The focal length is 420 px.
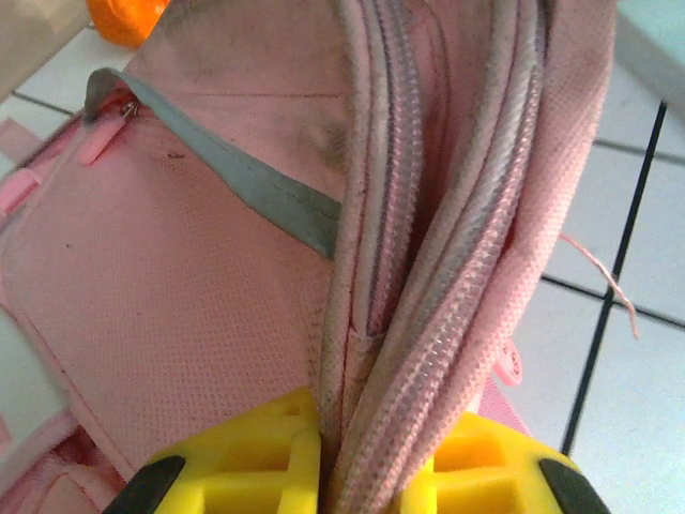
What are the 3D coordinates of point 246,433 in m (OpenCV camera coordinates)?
(-0.016, 0.030, 0.072)

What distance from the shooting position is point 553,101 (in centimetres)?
6.4

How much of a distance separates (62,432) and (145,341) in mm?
49

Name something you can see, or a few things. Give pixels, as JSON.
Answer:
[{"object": "bag", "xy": [194, 278]}]

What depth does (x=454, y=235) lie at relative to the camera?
61 millimetres

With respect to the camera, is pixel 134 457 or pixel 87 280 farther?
pixel 87 280

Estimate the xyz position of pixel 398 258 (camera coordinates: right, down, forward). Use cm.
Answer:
(0.9, 0.0, 6.8)

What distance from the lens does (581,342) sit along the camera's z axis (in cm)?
20.0

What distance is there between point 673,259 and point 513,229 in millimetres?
207

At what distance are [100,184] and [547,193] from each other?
0.207 meters

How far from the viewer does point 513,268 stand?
0.059 m

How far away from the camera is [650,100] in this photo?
0.852 feet

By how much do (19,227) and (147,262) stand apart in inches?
3.89

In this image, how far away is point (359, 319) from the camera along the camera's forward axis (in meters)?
0.067

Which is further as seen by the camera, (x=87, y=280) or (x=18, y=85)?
(x=18, y=85)

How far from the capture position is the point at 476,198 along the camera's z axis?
0.061 m

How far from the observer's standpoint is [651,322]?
0.654 feet

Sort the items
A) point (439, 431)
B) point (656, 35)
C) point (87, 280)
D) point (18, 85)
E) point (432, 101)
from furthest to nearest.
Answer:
point (18, 85) → point (656, 35) → point (87, 280) → point (432, 101) → point (439, 431)
